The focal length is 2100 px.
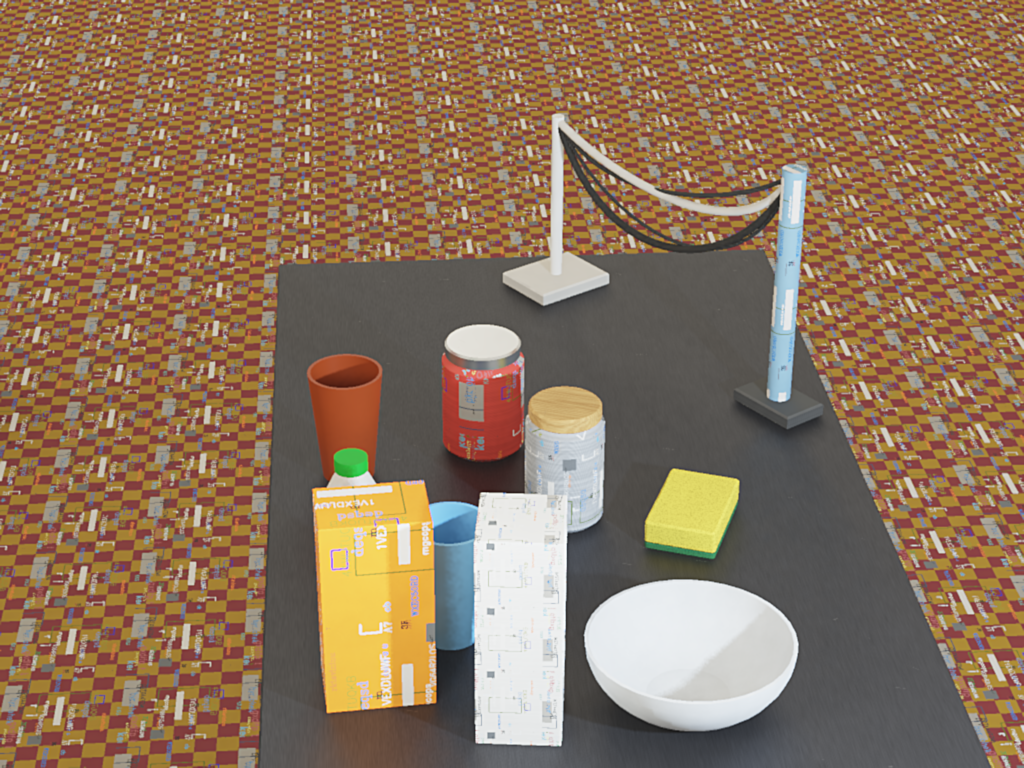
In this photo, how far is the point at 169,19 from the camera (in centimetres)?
540.0

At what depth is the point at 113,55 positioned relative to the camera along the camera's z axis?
516.0 centimetres

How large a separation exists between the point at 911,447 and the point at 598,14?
226.6 cm

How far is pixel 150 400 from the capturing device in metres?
3.625

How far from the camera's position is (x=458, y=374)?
2.074m

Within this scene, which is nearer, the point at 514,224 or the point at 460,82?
the point at 514,224

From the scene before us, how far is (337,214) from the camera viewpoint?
432.0 centimetres

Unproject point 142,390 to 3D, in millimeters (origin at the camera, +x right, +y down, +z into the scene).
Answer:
(-642, 11, 3656)

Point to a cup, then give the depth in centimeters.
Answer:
[345, 406], 202.6 centimeters

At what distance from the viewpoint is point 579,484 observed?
197.3cm

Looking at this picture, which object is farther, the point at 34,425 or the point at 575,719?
the point at 34,425

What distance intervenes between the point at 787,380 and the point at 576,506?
329mm

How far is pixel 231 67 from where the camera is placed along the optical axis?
16.690ft

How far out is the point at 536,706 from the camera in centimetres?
170.0

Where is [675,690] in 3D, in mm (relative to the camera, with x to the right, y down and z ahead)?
(138, 259, 1778)

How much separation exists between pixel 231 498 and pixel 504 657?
172.1cm

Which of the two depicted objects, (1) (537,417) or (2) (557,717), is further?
(1) (537,417)

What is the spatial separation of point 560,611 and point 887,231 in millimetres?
2738

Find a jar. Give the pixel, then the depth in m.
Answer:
(483, 393), 2.075 m
